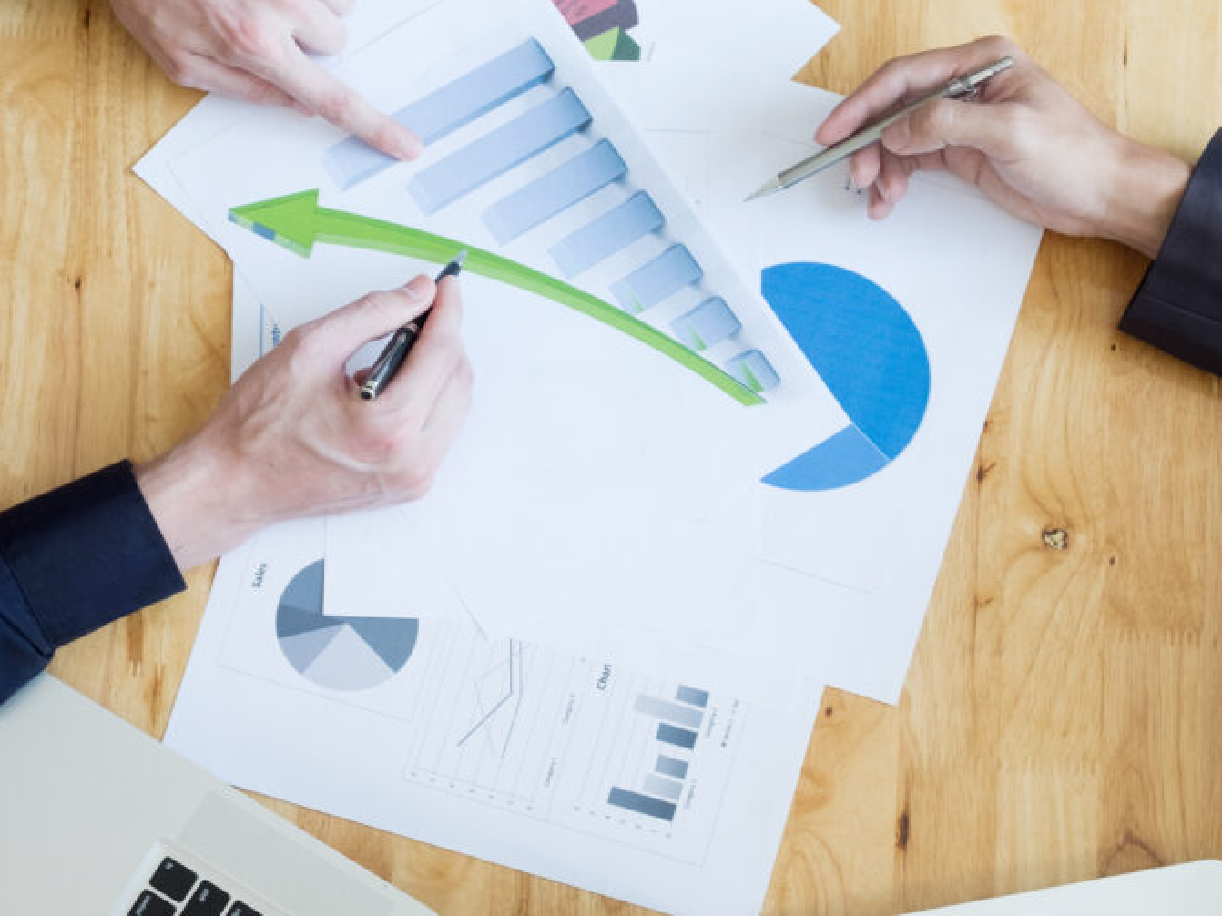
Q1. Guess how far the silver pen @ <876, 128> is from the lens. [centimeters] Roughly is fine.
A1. 94cm

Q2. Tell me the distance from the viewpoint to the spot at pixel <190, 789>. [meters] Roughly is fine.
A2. 0.91m

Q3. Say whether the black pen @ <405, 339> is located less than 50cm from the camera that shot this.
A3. no

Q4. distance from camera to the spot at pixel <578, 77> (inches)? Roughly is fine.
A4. 38in

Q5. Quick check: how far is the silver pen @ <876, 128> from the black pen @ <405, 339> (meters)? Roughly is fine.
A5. 0.24m

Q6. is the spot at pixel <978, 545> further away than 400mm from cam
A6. yes

